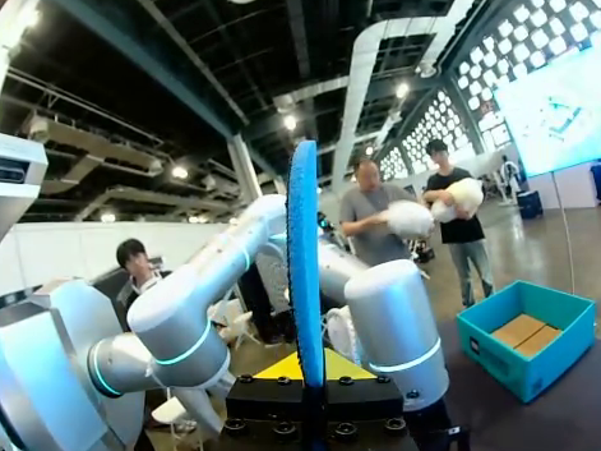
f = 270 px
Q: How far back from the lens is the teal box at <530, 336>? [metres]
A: 0.555 m
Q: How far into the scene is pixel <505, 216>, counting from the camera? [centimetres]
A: 521.1 cm
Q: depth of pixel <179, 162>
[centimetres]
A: 531.5 cm
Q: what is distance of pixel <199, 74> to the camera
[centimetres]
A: 378.4 cm
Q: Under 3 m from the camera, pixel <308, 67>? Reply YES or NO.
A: NO
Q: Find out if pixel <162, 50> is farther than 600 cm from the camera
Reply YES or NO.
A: NO
